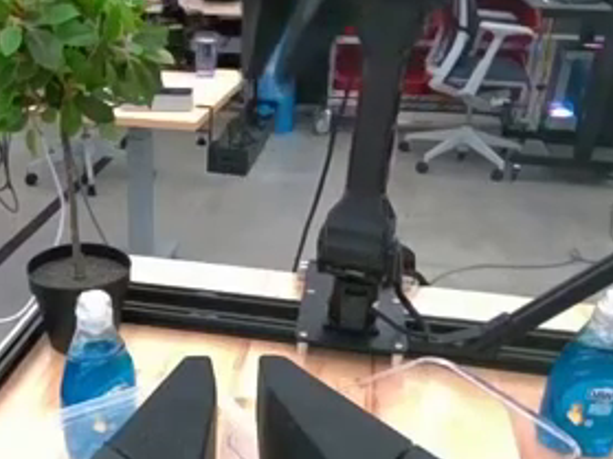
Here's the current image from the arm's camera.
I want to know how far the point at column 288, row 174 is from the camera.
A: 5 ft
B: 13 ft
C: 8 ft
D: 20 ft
B
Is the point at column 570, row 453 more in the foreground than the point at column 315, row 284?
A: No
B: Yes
B
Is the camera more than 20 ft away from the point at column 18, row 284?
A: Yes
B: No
B
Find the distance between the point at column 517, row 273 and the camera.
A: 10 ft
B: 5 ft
A
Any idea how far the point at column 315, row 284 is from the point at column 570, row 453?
1 ft
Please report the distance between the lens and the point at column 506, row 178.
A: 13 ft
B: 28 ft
A
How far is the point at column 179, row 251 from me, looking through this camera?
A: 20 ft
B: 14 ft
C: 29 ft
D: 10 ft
D
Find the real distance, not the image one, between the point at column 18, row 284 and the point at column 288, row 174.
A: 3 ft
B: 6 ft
B
